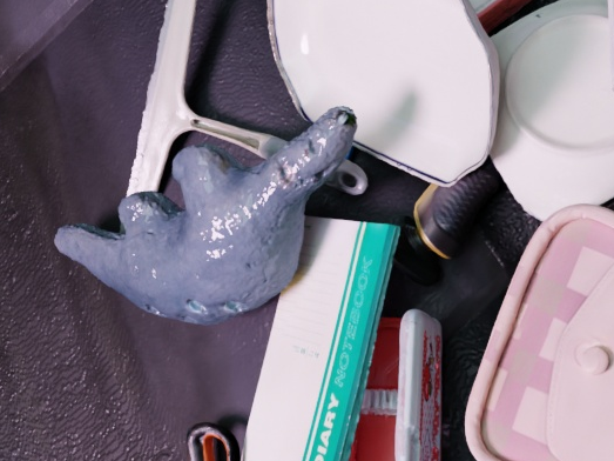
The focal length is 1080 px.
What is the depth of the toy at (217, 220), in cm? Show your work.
Endpoints: (99, 280), (354, 114)
Physical size ≈ 24.7 cm
Apparent size = √((354 − 99)² + (280 − 114)²) = 304 px
Distance from the camera = focal length × physical size / apparent size = 1080 × 24.7 / 304 = 87.8 cm
